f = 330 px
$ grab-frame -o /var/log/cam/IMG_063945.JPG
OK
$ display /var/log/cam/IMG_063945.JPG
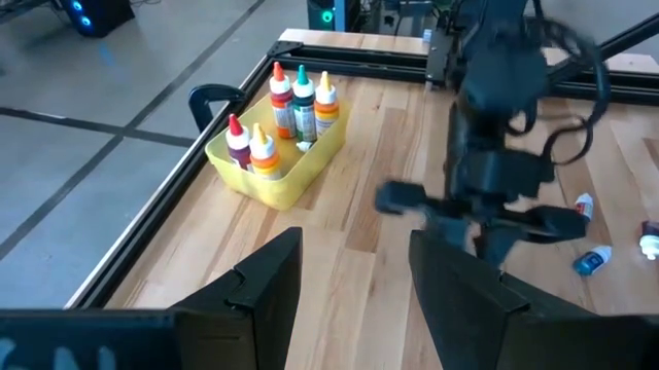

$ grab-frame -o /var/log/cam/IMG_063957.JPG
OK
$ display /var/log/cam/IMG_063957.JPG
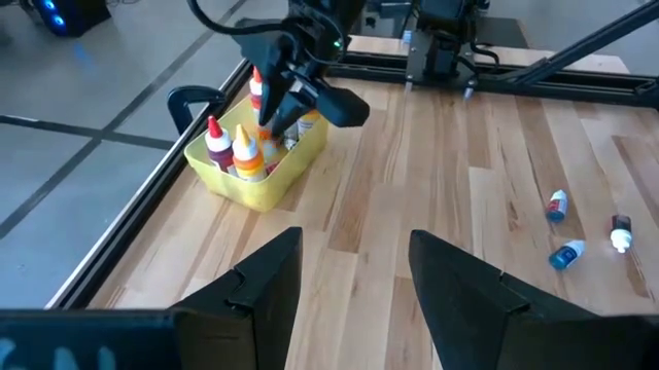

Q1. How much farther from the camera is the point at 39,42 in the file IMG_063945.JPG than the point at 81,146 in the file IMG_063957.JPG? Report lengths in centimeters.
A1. 102.3 cm

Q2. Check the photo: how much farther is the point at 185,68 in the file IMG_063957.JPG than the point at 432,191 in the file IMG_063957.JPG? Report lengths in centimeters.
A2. 197.9 cm

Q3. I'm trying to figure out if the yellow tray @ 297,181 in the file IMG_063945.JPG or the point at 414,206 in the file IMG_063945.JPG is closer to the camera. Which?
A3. The point at 414,206 in the file IMG_063945.JPG

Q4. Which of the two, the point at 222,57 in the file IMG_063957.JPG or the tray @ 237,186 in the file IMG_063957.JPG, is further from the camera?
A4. The point at 222,57 in the file IMG_063957.JPG

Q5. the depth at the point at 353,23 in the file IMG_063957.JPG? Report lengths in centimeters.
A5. 35.6 cm

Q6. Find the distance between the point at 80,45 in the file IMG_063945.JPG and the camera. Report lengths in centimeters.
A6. 281.8 cm

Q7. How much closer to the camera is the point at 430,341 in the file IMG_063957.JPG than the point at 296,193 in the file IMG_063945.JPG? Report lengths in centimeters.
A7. 11.4 cm

